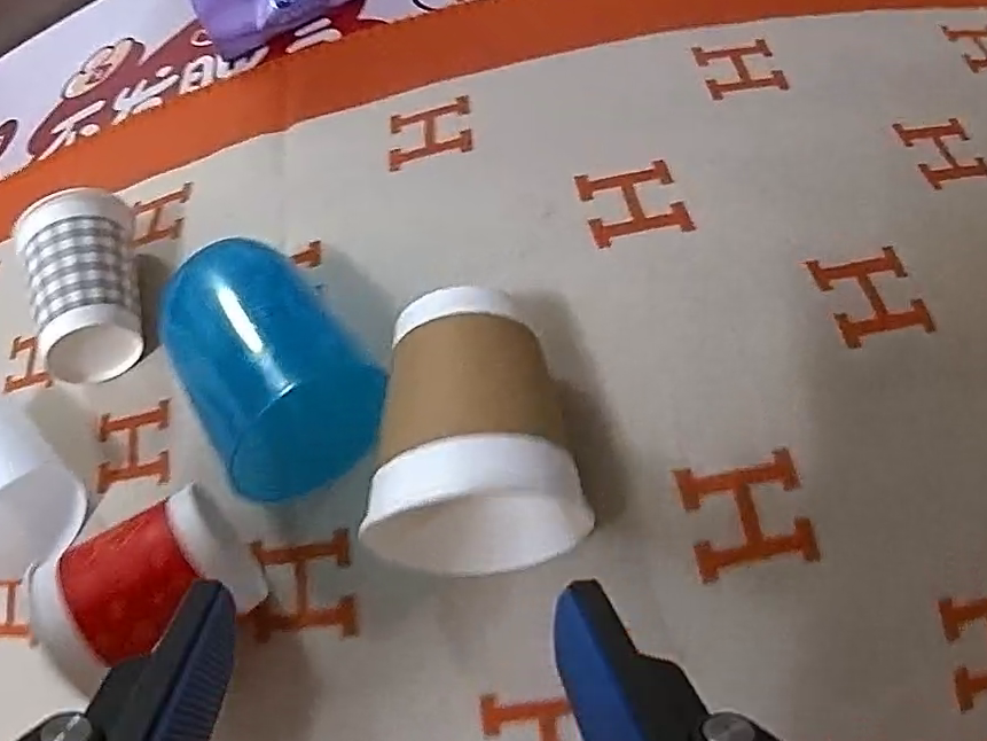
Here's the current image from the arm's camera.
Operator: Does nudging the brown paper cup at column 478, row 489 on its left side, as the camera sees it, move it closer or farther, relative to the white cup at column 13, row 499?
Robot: farther
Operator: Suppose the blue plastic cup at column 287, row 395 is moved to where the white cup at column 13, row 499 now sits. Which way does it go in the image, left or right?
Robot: left
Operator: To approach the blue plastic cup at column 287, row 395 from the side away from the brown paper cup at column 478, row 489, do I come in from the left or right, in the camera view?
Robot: left
